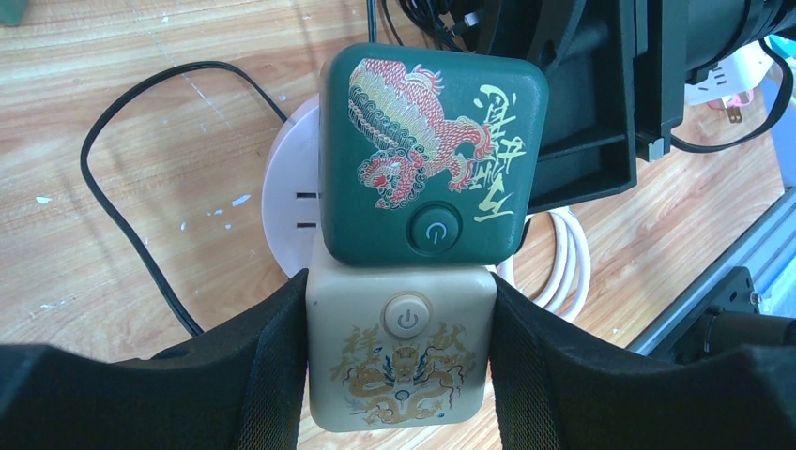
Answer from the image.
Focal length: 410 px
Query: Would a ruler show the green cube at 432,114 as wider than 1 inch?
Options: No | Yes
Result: Yes
